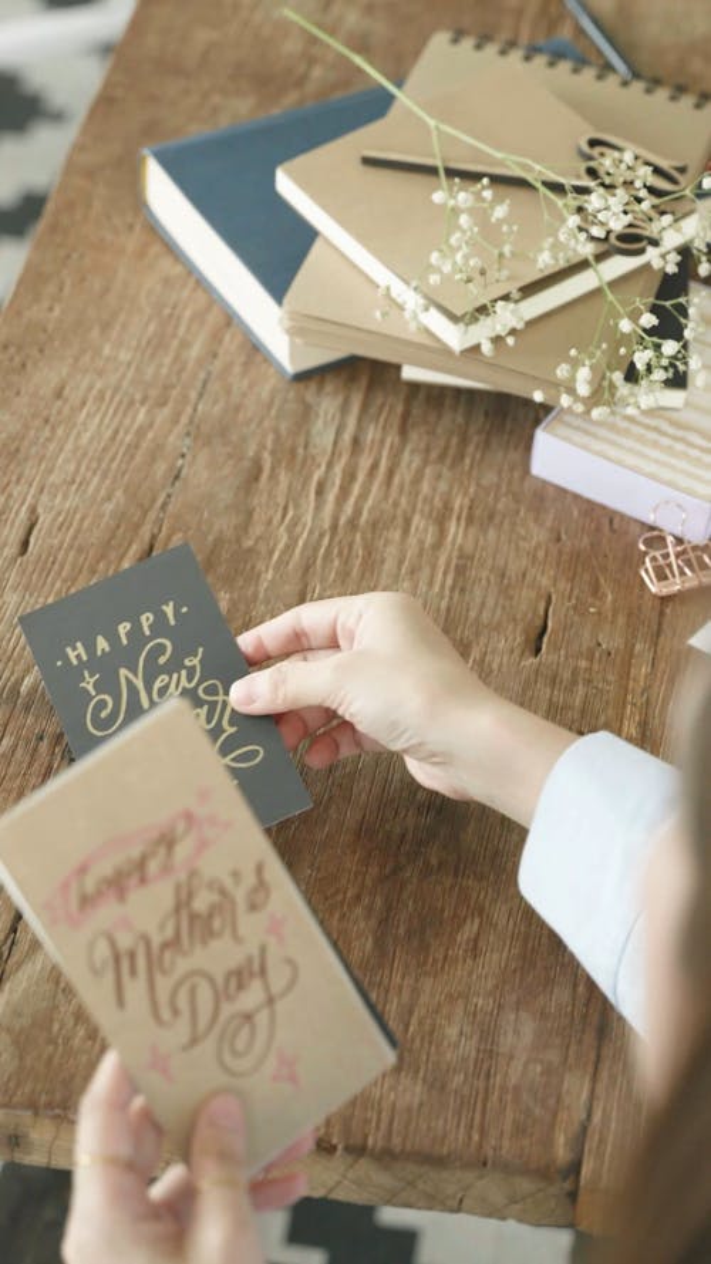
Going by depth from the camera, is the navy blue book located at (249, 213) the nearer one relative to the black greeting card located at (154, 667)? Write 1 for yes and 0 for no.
0
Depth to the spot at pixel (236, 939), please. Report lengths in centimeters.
Roughly 78.9 cm from the viewpoint.
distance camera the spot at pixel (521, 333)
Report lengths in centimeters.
Depth: 106.9 cm.
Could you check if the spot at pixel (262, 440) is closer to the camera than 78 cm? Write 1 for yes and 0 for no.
0
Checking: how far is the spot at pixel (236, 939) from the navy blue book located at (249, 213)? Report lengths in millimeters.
About 481 mm.
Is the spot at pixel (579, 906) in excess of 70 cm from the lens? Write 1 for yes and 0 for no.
1
